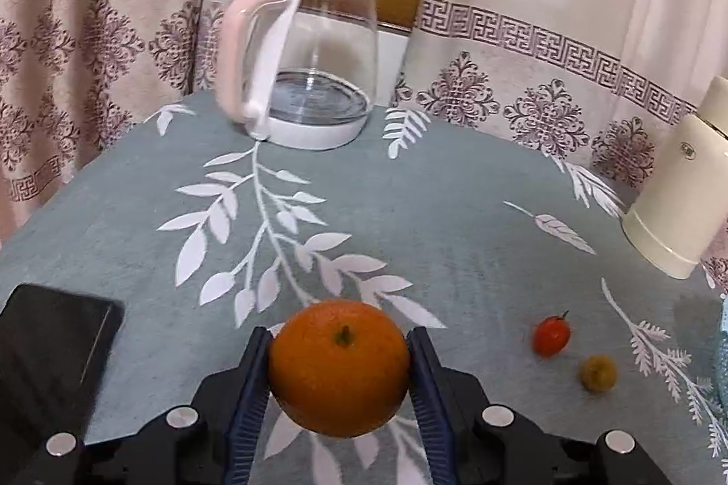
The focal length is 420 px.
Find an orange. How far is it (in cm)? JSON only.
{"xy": [339, 361], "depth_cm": 10.0}
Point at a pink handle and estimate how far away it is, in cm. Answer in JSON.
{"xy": [241, 14], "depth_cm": 30.9}
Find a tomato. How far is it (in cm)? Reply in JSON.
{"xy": [552, 334], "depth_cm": 25.5}
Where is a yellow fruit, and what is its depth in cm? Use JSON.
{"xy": [597, 370], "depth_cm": 23.5}
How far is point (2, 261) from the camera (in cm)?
21.7
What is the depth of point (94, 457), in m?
0.068
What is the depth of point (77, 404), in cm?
16.3
